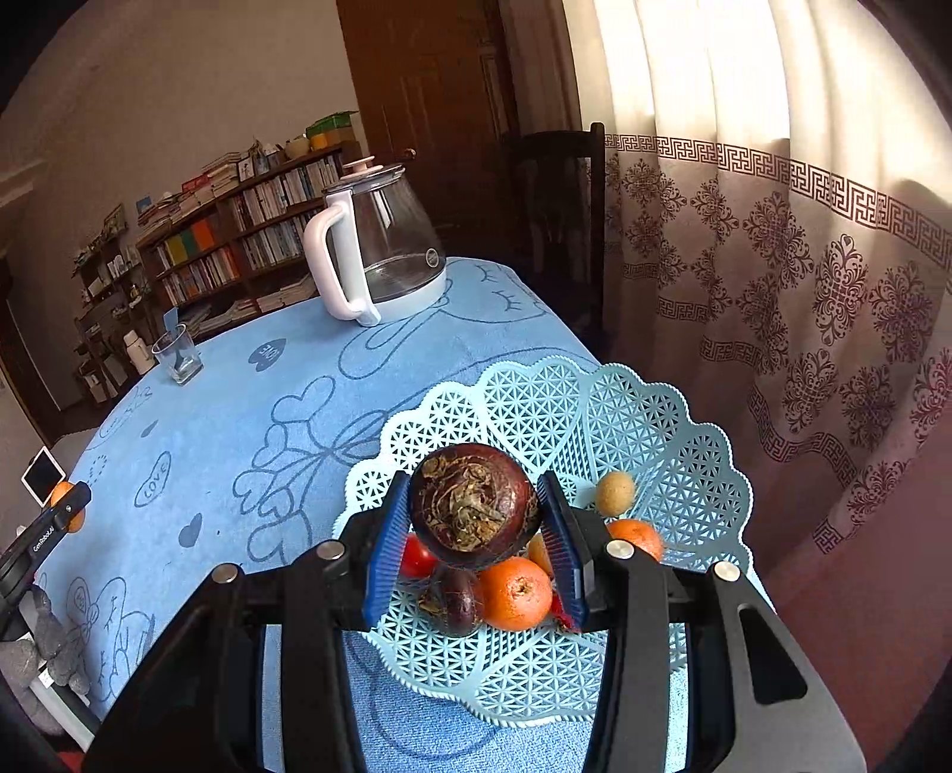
<question>Would moving the kettle a bit to the right, as the camera sees it, bring it sideways closer to the small tan fruit seen at (616, 489)?</question>
<answer>yes</answer>
<question>Starting a slow upward pan at the bottom of the picture, which would a viewer see before the other: the kettle or the brown fruit seen at (474, 505)?</question>
<answer>the brown fruit</answer>
<question>If a cover slid in from the right edge of the image, would the small tan fruit seen at (616, 489) be hidden after or before the kettle?</question>
<answer>before</answer>
<question>With pixel rows counted downward from the top edge, which has the smaller row number, the kettle or the small tan fruit seen at (616, 489)?</question>
<answer>the kettle</answer>
<question>Is the claim 'the red fruit seen at (417, 565) is nearer the camera than the kettle' false?</question>
<answer>no</answer>
